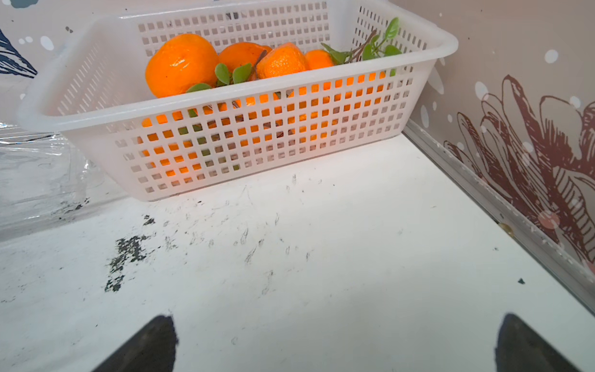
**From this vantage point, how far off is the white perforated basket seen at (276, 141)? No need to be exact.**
294 millimeters

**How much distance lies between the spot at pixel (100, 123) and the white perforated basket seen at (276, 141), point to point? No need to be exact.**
130 millimeters

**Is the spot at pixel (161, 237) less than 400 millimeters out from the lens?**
yes

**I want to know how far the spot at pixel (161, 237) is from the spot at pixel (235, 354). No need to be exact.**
117 millimeters

